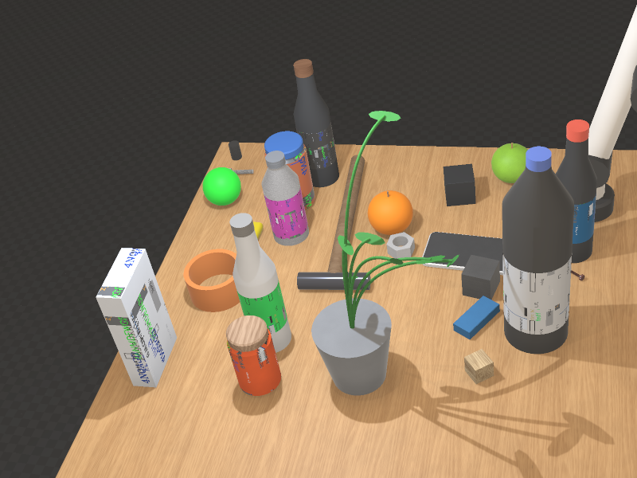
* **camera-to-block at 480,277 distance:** 135 centimeters
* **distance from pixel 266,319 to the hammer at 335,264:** 18 centimeters
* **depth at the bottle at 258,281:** 127 centimeters
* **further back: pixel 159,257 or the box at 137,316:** pixel 159,257
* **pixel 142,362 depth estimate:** 131 centimeters
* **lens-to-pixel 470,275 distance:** 136 centimeters
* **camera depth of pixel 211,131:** 312 centimeters
